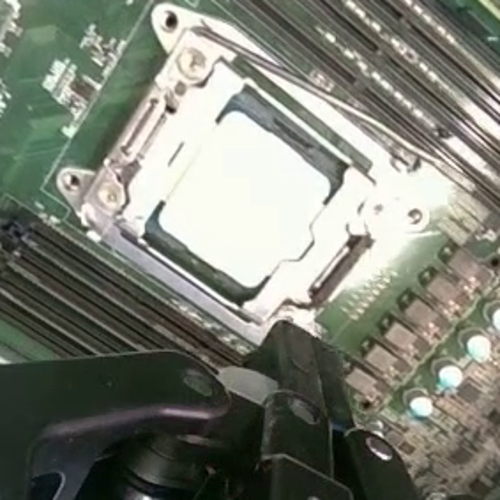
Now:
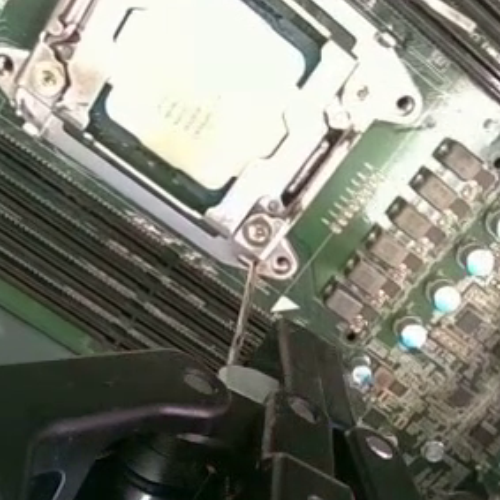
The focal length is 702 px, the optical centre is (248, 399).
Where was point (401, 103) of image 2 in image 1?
[411, 214]
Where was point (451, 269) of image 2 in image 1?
[453, 349]
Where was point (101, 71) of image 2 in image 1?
[157, 191]
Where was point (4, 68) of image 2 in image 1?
[71, 184]
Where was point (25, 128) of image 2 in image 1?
[88, 234]
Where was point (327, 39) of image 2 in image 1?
[349, 166]
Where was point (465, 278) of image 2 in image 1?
[465, 356]
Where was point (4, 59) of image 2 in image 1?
[71, 176]
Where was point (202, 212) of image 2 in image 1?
[239, 305]
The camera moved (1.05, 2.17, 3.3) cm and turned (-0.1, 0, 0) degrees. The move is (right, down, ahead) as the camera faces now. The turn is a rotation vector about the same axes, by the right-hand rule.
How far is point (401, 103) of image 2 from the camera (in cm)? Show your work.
Same point in image 1: (411, 214)
Lens distortion: small
Without the rotation = (411, 214) rotated by (0.1, 0, 0) degrees = (411, 213)
Shift in y = 213 - 103 = 110 px
Pixels from centre = 213 - 399 = -186 px
Depth = (focal length × move down - pixels from centre × move ahead) / shift = (702 × 2.17 - (-186) × 3.3) / 110 = (1523.34 - (-613.8)) / 110 = 2137.14 / 110 = 19.4 cm
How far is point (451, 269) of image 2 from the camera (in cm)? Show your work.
Same point in image 1: (453, 349)
Lens distortion: small
Without the rotation = (453, 349) rotated by (0.1, 0, 0) degrees = (453, 348)
Shift in y = 348 - 269 = 79 px
Pixels from centre = 348 - 399 = -51 px
Depth = (focal length × move down - pixels from centre × move ahead) / shift = (702 × 2.17 - (-51) × 3.3) / 79 = (1523.34 - (-168.3)) / 79 = 1691.64 / 79 = 21.4 cm
